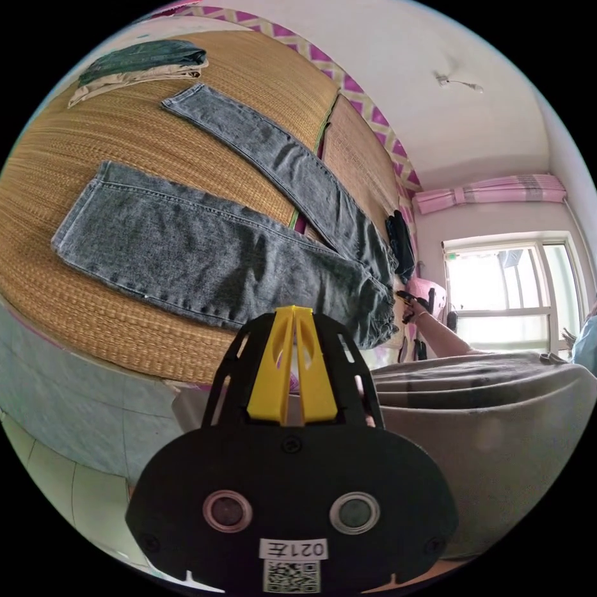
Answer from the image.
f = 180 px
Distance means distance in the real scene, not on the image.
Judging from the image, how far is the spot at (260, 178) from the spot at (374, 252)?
about 50.4 cm
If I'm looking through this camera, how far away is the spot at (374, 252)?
about 66.3 cm
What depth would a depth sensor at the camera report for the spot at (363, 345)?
about 56.3 cm
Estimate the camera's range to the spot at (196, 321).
about 23.7 cm
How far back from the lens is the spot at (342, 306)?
about 51.1 cm
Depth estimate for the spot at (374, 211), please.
about 77.6 cm
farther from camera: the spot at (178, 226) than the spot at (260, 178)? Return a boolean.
false
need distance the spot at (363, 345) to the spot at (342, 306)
about 16.8 cm
